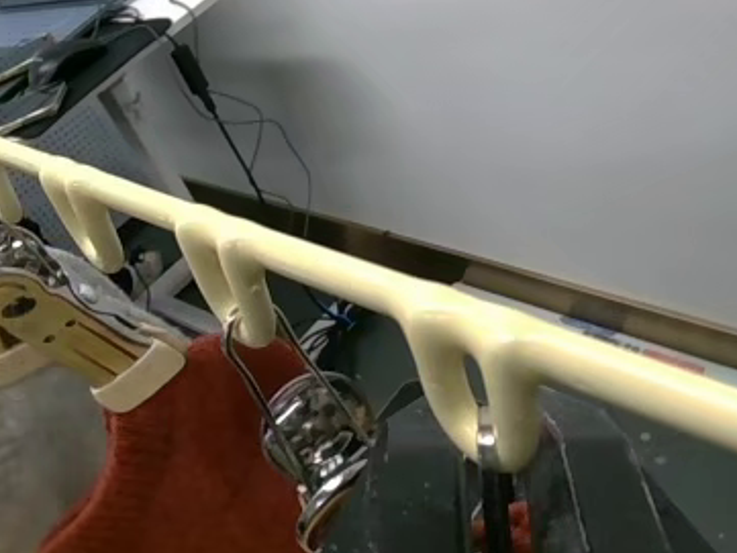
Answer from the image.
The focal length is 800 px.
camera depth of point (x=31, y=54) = 44.9in.
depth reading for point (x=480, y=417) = 3.1in.
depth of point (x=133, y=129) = 45.0in.
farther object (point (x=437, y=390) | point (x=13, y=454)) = Point (x=13, y=454).
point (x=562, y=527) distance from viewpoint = 2.7in.
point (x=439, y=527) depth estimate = 2.6in.
